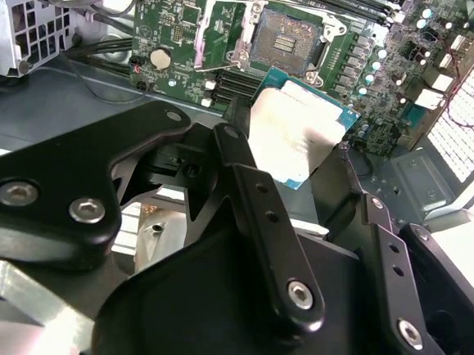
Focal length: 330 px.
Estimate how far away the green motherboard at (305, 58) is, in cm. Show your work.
True size ≈ 29.6 cm
Edges: (132, 58), (431, 58)
Apparent size = 431 - 132 = 299 px
Depth = focal length · true size / apparent size = 330 · 29.6 / 299 = 32.7 cm
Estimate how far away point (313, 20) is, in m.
0.300
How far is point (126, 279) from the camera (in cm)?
6.3
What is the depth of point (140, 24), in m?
0.308
